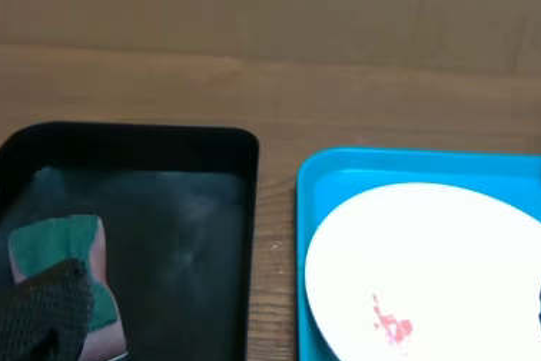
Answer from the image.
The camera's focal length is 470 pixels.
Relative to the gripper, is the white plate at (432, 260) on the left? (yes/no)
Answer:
no
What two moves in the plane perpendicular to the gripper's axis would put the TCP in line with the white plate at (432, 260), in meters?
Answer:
0.080 m to the right, then 0.155 m down
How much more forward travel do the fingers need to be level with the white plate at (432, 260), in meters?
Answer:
~0.175 m
